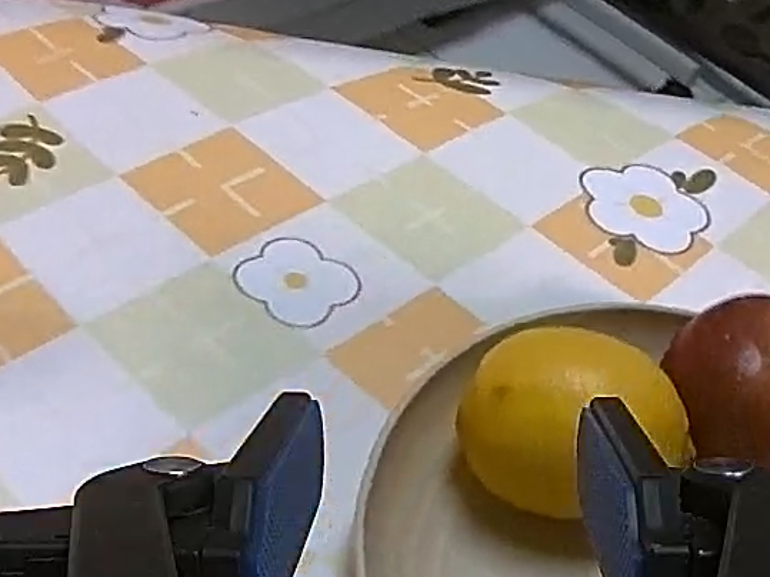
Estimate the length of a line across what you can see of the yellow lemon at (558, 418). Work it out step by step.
Real span ≈ 6.0 cm
Endpoints: (468, 462), (661, 369)
Apparent span = √((661 − 468)² + (462 − 369)²) = 214 px
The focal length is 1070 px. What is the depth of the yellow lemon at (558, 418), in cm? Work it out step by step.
Depth = focal length × real span / apparent span = 1070 × 6.0 / 214 = 30.0 cm
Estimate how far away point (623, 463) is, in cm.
12.2
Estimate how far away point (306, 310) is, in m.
0.358
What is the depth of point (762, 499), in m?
0.099
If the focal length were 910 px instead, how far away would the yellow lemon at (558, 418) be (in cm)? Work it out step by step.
Depth = focal length × real span / apparent span = 910 × 6.0 / 214 = 25.5 cm
